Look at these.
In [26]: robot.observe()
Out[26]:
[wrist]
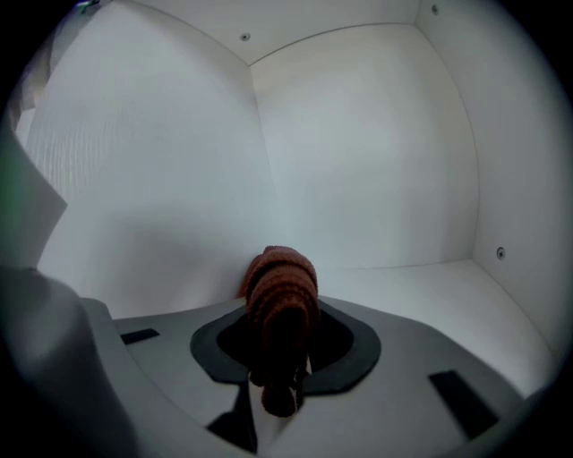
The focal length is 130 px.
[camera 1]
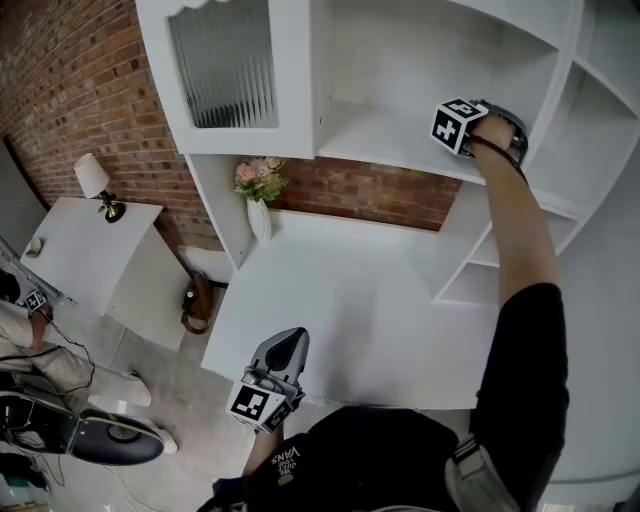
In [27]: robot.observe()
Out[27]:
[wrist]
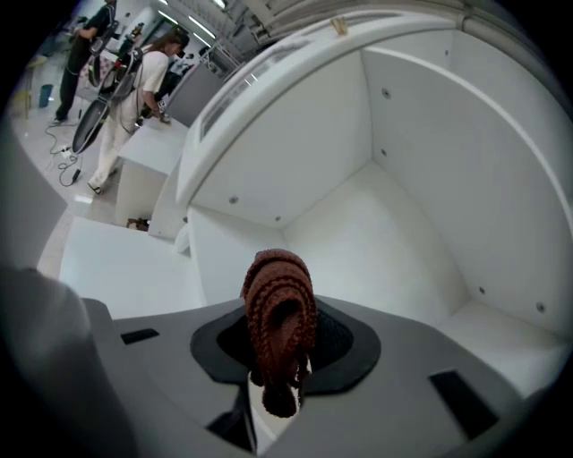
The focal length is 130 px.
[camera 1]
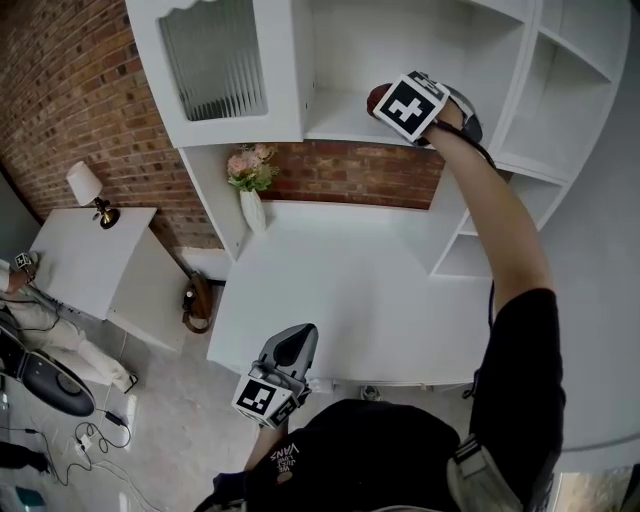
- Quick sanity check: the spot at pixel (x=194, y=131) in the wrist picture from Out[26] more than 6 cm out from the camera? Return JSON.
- {"value": true}
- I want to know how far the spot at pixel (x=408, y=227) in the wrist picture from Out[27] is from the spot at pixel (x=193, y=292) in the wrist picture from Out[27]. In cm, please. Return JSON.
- {"value_cm": 80.1}
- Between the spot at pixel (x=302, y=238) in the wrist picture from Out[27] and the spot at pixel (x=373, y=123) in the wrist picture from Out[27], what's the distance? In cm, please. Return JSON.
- {"value_cm": 28.5}
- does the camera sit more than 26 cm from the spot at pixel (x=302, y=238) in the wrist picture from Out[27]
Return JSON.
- {"value": true}
